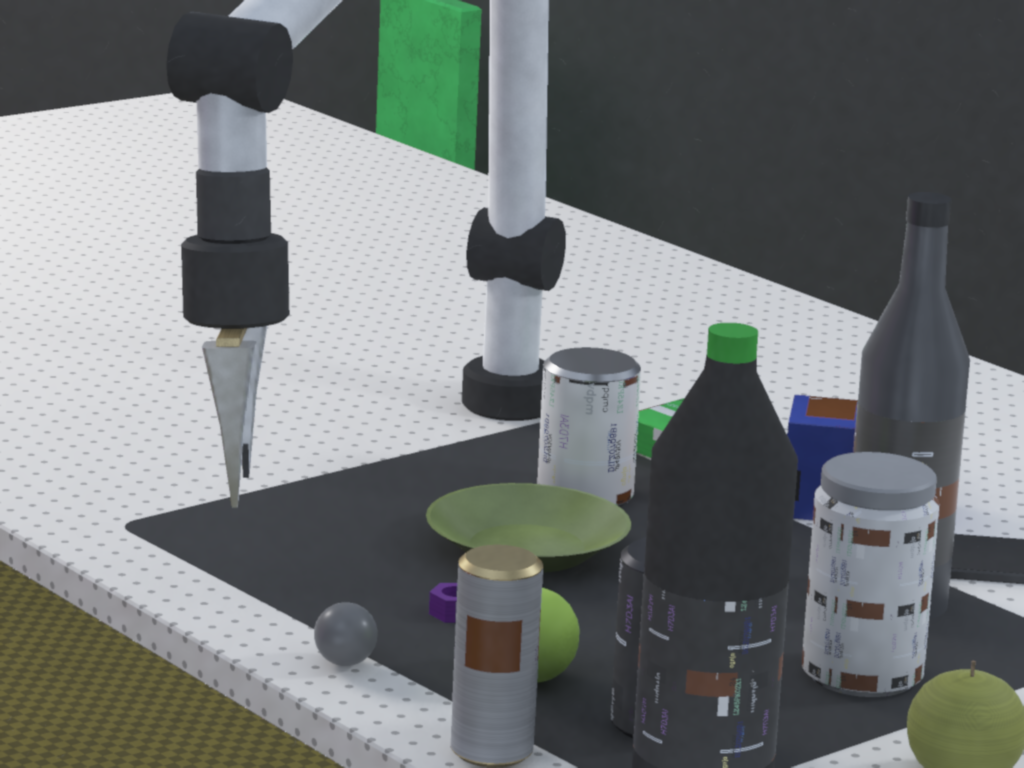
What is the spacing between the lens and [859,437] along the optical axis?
2.46 m

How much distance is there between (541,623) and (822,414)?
43.2cm

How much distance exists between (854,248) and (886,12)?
0.37 meters

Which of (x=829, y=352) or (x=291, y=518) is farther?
(x=829, y=352)

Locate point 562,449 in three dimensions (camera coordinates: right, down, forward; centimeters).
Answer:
(3.8, 4.9, 264.3)

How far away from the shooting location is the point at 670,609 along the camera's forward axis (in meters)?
2.10

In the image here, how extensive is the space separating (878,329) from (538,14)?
45.7 centimetres

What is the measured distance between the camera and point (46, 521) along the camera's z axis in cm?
258.6

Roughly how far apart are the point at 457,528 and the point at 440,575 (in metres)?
0.07

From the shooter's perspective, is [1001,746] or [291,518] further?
[291,518]

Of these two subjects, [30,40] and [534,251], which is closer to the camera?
[534,251]

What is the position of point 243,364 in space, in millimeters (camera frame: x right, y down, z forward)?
(-176, -13, 2293)

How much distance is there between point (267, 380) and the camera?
2.92m

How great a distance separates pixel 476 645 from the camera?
2.19m

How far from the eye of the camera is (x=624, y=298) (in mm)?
3185

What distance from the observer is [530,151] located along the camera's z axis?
9.130ft

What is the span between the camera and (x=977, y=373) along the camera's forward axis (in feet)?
9.92
